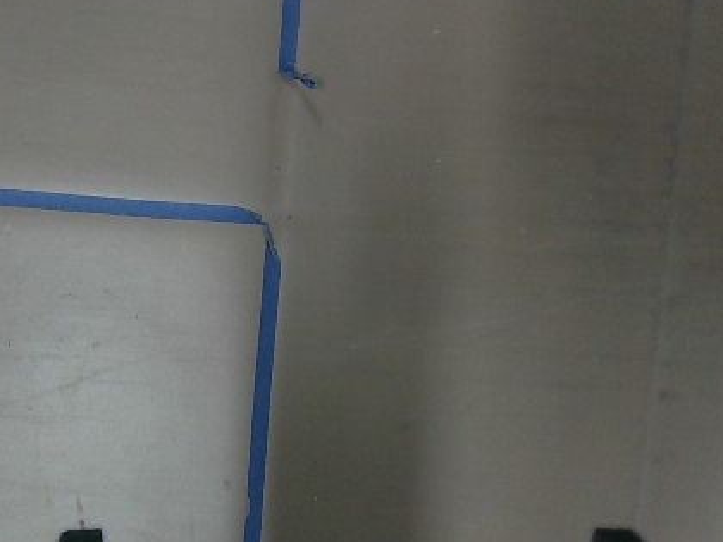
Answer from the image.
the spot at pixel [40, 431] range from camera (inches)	18.2
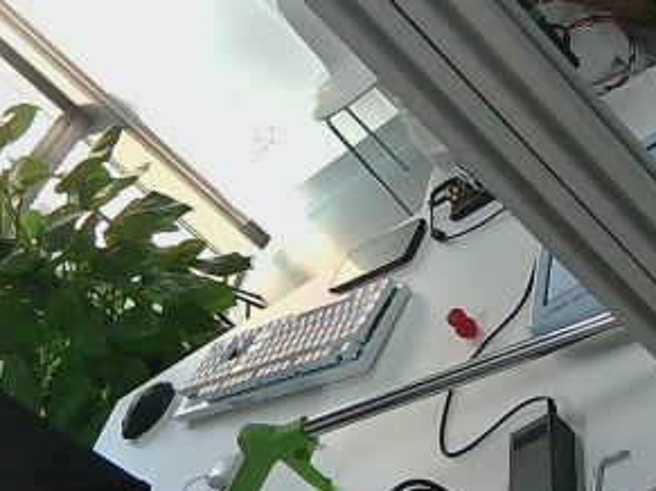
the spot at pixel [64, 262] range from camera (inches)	121.4
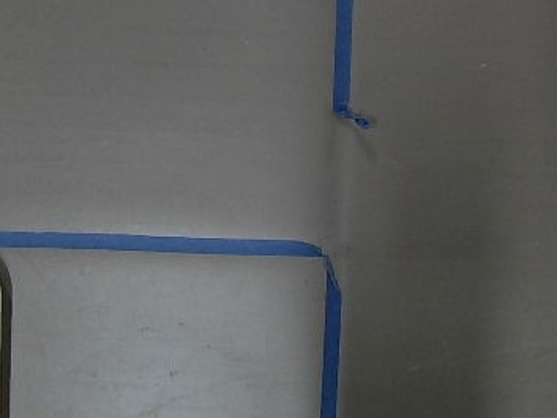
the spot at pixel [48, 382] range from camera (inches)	18.6
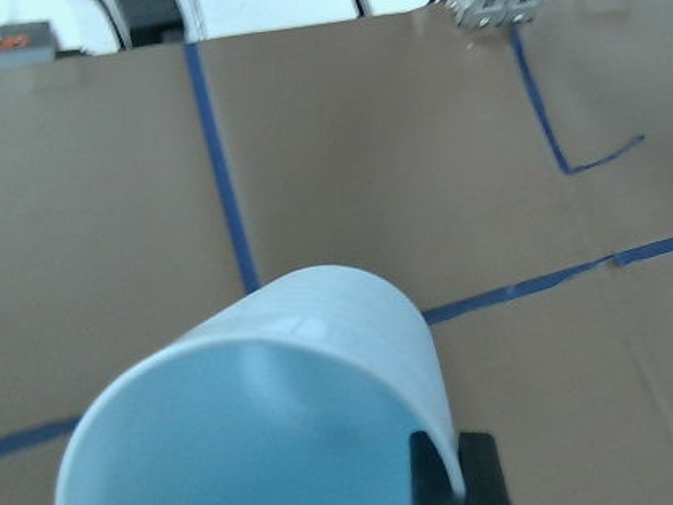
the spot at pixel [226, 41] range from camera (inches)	21.4
